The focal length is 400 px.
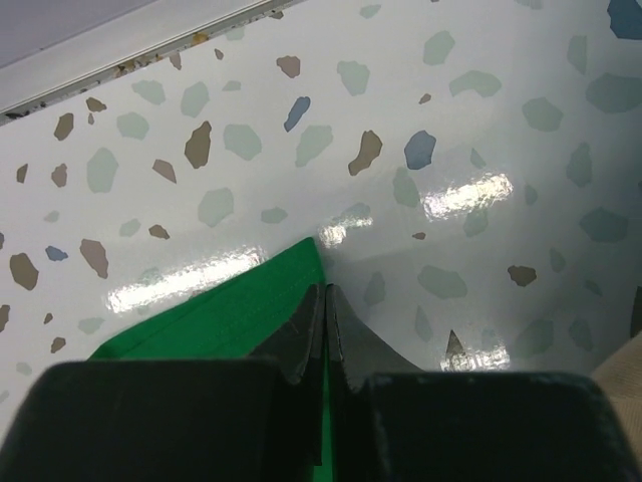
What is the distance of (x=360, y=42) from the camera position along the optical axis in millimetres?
161

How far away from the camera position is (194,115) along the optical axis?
0.174 meters

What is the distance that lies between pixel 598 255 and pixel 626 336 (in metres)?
0.035

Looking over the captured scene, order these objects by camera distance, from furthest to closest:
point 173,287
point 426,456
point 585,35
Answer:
point 173,287 > point 585,35 > point 426,456

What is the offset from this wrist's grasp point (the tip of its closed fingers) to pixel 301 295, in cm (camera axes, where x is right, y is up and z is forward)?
(-1.1, -0.3, 2.5)

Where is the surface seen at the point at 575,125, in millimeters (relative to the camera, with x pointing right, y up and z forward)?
(96, 48, 153)

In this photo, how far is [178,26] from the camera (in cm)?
18.8

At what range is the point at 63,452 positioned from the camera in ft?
0.095

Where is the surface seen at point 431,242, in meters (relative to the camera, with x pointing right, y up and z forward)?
(0.043, 0.002, 0.165)

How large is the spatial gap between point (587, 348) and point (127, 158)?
216 millimetres

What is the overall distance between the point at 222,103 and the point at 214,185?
0.117 feet

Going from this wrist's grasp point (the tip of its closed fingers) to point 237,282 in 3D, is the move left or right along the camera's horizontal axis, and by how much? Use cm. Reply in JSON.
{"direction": "left", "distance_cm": 4.0}

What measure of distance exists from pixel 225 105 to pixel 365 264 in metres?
0.092

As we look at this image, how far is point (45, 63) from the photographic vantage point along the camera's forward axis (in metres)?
0.201

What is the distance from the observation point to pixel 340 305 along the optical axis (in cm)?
11.8

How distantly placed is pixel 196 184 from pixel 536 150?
0.144 meters

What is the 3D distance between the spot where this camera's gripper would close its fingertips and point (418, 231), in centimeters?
4.9

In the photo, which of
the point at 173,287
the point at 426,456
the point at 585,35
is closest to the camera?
the point at 426,456

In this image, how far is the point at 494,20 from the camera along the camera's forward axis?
15.3 cm

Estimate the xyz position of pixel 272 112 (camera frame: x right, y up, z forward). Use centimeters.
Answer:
(-2.4, 5.8, 16.9)

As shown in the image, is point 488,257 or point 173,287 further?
point 173,287

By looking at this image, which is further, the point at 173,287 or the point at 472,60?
the point at 173,287

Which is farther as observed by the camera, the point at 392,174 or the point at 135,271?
the point at 135,271

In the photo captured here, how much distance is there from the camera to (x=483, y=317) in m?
0.165

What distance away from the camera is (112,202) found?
0.601 feet

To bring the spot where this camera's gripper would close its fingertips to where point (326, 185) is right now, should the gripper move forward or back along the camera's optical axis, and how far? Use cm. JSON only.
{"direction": "forward", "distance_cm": 1.9}

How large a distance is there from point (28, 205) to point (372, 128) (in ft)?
0.554
